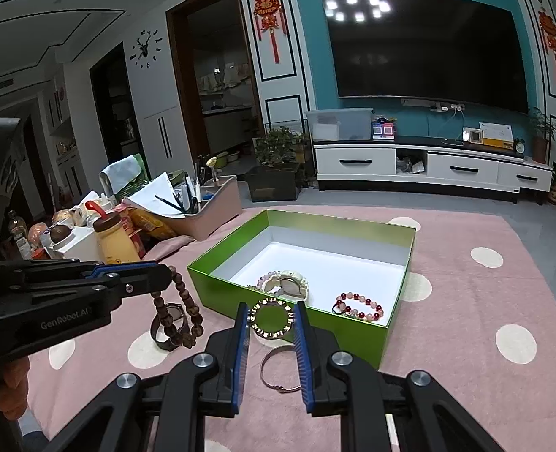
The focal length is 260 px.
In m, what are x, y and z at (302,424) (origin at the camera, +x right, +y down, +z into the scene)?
(0.025, 0.190, 0.196)

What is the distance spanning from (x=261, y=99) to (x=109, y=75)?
9.480ft

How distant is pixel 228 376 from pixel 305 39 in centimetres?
233.5

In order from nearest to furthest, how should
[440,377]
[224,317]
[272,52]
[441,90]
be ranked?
1. [440,377]
2. [224,317]
3. [441,90]
4. [272,52]

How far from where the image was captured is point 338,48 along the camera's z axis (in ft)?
5.501

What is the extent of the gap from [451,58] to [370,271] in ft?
6.772

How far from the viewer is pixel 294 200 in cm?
194.7

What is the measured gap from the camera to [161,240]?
60.2 cm

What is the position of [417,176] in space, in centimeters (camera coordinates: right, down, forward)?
(101.3, -37.5, 168.1)

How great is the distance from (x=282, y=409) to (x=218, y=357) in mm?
198

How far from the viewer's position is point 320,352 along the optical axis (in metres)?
0.081

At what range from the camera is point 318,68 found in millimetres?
1849

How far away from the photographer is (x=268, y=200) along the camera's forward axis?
2011mm

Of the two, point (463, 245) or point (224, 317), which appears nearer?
point (224, 317)

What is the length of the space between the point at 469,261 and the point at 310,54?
6.795 feet

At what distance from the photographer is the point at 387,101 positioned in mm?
1785

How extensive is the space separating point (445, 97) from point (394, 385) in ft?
7.219

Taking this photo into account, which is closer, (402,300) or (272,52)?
(402,300)

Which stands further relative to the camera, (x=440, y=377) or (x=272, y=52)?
(x=272, y=52)

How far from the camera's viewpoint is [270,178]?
6.328 feet

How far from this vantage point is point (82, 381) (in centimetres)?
24.3

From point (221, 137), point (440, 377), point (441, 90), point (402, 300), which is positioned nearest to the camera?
point (440, 377)

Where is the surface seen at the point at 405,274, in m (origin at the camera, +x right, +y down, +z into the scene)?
(0.149, 0.054, 0.272)
